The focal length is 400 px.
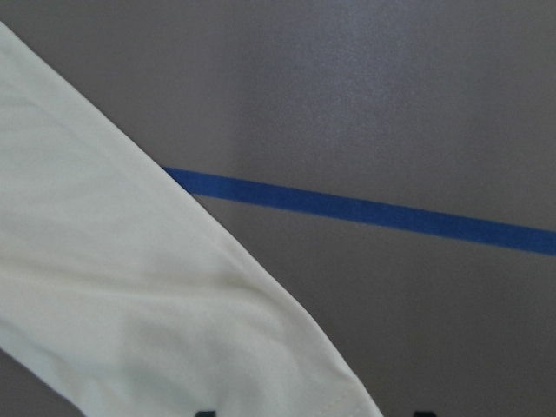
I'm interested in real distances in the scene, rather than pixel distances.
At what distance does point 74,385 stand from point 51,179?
8.9 centimetres

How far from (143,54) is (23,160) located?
7.4 centimetres

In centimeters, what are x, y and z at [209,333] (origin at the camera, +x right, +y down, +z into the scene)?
(-2.9, 5.2, 16.7)

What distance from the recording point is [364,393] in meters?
0.159

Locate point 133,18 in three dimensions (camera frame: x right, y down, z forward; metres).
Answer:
(-0.070, -0.090, 0.192)

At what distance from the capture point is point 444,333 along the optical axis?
16.4cm

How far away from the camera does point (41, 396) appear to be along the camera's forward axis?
166mm

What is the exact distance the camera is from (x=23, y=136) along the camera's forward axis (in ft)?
0.606

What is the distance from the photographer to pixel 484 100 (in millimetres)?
179

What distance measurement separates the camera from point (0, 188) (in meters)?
0.181

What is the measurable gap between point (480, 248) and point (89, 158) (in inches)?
6.88

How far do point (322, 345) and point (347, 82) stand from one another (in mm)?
115

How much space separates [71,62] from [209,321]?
0.137 metres

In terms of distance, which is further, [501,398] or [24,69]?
[24,69]

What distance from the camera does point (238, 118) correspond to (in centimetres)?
18.2

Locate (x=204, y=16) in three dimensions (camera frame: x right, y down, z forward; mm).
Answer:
(-35, -90, 191)

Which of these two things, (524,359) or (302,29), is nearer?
(524,359)

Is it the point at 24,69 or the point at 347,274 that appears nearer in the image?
the point at 347,274

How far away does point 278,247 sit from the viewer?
0.564ft

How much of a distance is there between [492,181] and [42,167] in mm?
199

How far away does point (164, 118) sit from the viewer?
183 mm
